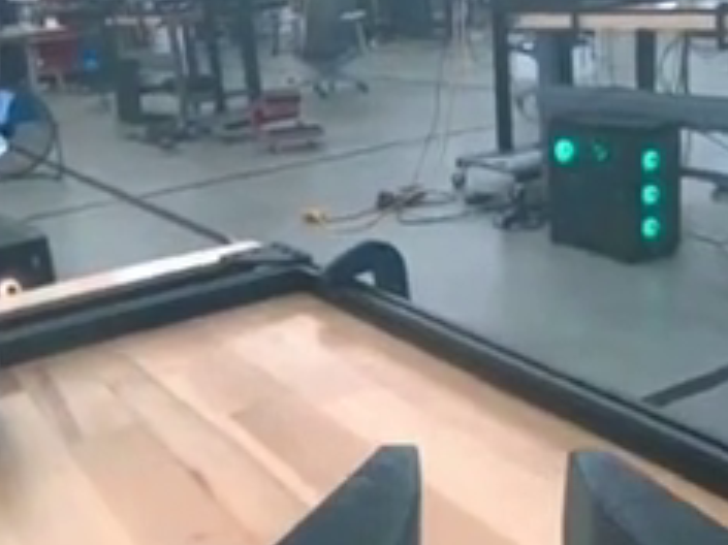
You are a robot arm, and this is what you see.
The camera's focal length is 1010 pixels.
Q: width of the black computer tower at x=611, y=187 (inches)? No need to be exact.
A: 18 in.
